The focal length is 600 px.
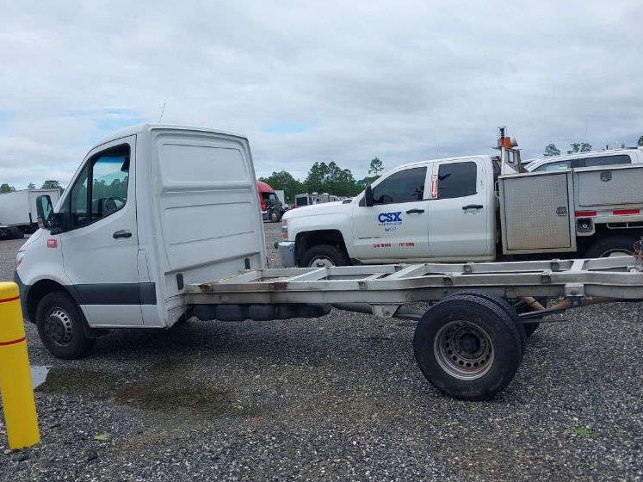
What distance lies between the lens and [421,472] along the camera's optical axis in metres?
3.52

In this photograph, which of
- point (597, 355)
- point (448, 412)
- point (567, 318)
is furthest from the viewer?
point (567, 318)

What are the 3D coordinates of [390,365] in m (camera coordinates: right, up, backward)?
(0.65, -1.18, -5.65)

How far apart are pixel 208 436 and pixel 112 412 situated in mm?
1090

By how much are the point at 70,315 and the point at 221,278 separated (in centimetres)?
163

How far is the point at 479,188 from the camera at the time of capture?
8262 millimetres

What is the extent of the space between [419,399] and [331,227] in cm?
477

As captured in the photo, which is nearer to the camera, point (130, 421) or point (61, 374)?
point (130, 421)

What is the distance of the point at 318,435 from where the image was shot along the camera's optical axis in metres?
4.13

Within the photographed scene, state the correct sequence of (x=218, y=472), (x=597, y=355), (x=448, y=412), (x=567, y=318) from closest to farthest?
(x=218, y=472), (x=448, y=412), (x=597, y=355), (x=567, y=318)

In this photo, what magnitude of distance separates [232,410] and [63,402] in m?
1.53

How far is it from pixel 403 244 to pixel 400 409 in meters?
4.42

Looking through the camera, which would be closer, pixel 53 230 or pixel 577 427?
pixel 577 427

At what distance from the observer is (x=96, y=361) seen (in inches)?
253

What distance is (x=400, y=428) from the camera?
418 centimetres

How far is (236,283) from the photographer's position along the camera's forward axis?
582cm

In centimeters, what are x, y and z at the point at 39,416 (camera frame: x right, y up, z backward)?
(-226, -141, -481)

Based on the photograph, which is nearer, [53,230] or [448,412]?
[448,412]

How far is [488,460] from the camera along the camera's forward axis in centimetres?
363

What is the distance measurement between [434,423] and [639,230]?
4.78 meters

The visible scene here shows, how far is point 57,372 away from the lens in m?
6.10

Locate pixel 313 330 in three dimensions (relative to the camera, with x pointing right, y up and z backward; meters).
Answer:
(-0.09, -1.09, -7.29)

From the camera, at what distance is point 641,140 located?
3787cm
